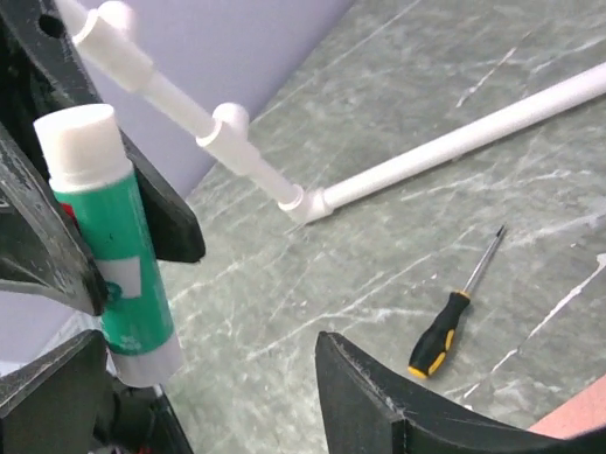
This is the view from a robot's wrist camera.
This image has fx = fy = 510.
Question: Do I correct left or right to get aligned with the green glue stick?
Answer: Left

